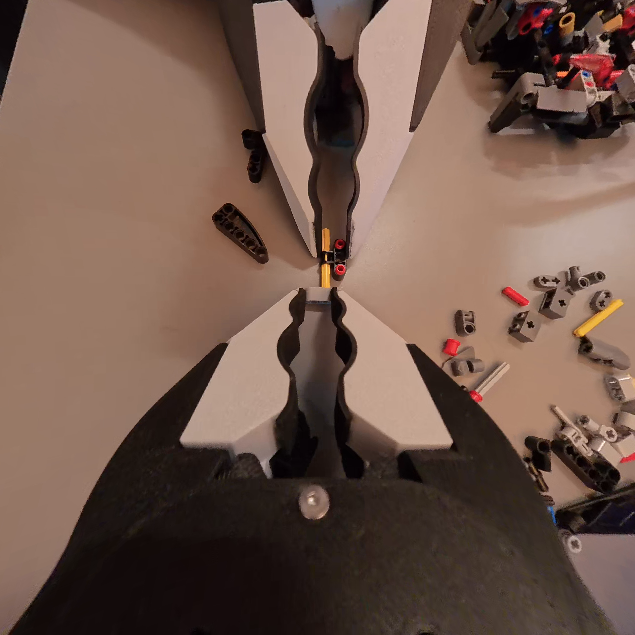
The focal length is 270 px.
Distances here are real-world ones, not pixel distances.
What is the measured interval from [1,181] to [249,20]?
0.168 metres

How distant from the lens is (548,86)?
165 millimetres

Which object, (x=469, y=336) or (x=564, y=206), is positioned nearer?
(x=469, y=336)

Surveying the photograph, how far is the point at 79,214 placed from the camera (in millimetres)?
154

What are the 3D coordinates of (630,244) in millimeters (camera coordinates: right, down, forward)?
(214, -50, 182)

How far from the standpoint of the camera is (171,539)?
0.146 ft

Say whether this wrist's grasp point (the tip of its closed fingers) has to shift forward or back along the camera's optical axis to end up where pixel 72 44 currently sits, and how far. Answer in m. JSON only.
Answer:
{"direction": "forward", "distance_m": 0.026}

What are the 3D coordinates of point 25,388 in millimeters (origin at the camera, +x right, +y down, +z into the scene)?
(-146, 35, 133)

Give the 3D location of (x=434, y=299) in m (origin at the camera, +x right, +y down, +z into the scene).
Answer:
(0.071, -0.011, 0.162)

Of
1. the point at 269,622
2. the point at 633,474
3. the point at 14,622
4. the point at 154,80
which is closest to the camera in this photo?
the point at 269,622

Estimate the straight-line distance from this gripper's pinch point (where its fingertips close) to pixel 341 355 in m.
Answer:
0.054

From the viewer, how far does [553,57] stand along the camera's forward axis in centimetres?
18.1

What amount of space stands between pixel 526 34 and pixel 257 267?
9.64 inches

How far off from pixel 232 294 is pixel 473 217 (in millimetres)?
163

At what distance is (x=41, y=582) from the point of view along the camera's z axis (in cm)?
11.8

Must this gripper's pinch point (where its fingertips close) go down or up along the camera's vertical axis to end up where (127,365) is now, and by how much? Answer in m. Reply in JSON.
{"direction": "down", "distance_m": 0.040}

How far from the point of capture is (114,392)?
0.448 feet

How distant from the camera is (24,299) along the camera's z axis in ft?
0.466

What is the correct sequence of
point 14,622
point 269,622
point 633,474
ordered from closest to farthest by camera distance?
point 269,622, point 14,622, point 633,474

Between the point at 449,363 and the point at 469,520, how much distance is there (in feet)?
0.382

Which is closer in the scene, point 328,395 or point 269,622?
point 269,622

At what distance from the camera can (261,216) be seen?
0.164 meters

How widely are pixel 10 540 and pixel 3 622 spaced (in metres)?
0.031

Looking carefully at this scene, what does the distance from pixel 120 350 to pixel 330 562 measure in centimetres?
14.7

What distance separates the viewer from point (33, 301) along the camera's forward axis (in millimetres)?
142

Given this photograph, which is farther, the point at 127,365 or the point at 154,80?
the point at 154,80

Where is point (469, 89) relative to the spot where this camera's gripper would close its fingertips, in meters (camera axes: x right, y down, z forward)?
(0.114, -0.156, 0.047)
